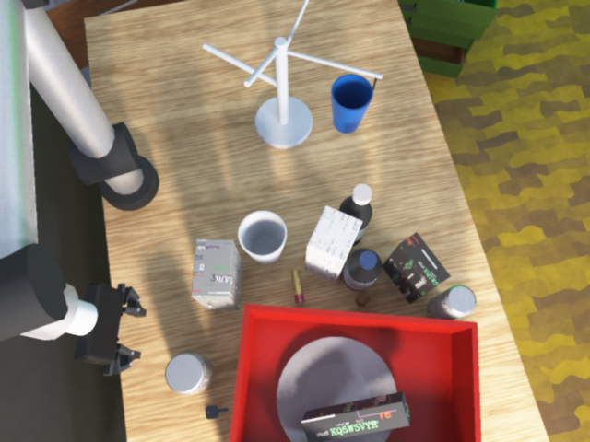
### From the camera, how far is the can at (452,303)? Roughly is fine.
approx. 832 mm

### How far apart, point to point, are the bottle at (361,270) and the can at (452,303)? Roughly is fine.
approx. 161 mm

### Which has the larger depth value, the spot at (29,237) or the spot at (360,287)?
the spot at (360,287)

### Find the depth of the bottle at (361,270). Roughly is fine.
approx. 861 mm

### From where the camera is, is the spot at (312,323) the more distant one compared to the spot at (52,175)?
no

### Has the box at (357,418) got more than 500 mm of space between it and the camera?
yes

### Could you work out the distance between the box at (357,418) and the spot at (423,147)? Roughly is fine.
approx. 579 mm

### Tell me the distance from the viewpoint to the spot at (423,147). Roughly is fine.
approx. 1070 mm

